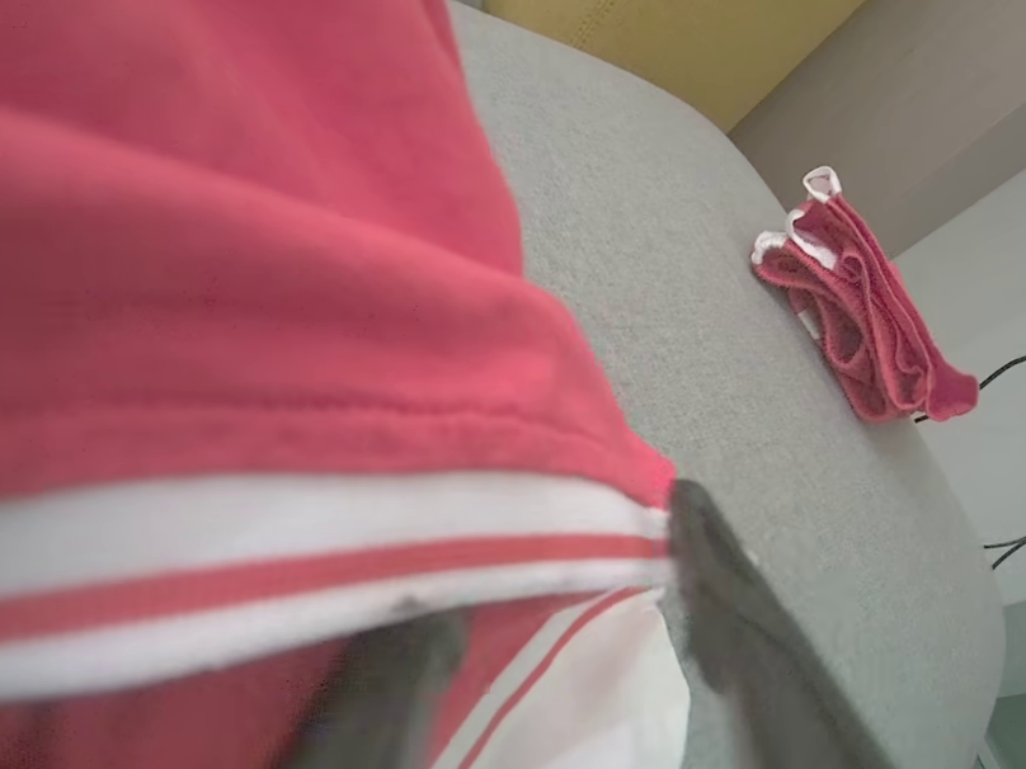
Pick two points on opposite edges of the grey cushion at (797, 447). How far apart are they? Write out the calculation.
Actual size ≈ 46.4 cm
Endpoints: (504, 22), (986, 721)
Size in the image = sqrt((986 - 504)^2 + (721 - 22)^2) = 849 px
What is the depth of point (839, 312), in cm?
34.4
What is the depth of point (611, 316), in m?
0.229
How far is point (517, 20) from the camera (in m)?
0.522
